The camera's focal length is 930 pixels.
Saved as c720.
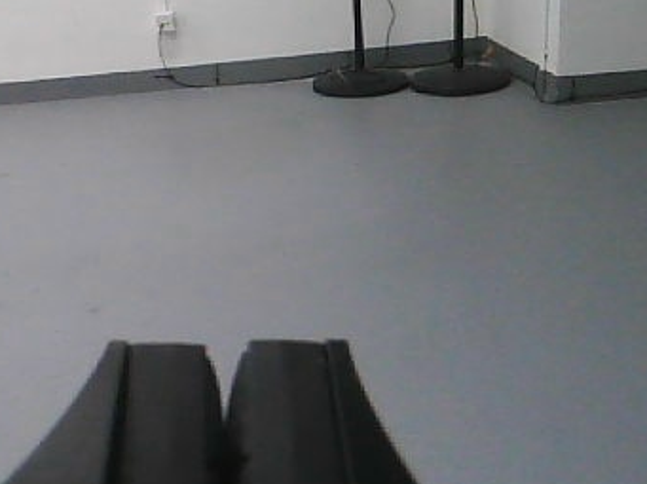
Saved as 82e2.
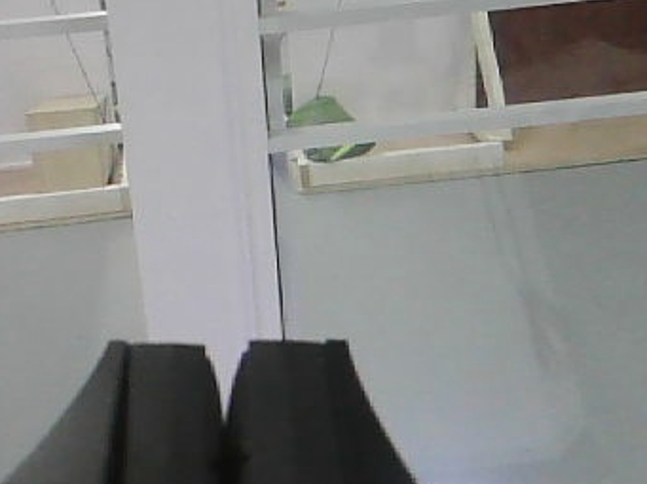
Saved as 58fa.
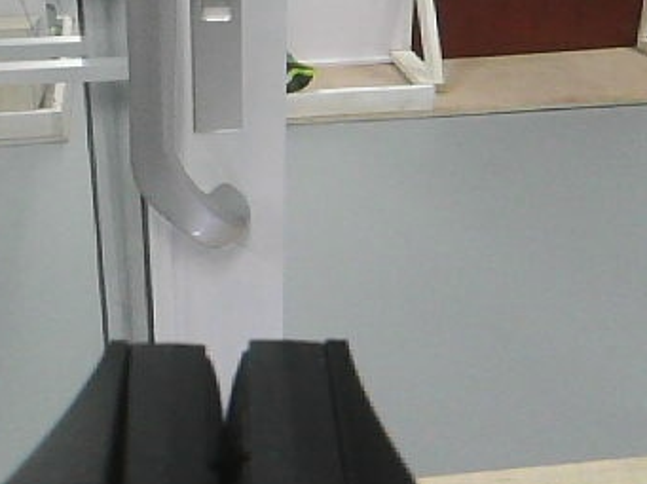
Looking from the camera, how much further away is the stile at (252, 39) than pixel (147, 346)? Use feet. 1.3 feet
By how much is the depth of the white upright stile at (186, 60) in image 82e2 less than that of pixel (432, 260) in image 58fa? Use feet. 5.3 feet
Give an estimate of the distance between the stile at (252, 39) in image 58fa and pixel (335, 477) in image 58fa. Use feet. 1.4 feet
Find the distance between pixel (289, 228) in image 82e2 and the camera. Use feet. 1.8 feet
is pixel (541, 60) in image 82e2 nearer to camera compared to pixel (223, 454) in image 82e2 no
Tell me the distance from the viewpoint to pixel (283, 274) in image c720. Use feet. 7.5 feet
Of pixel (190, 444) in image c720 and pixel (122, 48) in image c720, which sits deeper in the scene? pixel (122, 48) in image c720
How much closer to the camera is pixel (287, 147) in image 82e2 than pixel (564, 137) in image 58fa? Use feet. 7.3 feet
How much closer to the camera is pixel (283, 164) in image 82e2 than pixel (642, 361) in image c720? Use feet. 4.5 feet
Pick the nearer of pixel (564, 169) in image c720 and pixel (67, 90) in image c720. pixel (564, 169) in image c720
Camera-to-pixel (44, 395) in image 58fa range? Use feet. 2.0 feet
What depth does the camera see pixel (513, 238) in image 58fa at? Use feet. 7.2 feet
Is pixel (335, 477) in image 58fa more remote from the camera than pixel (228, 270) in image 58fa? no
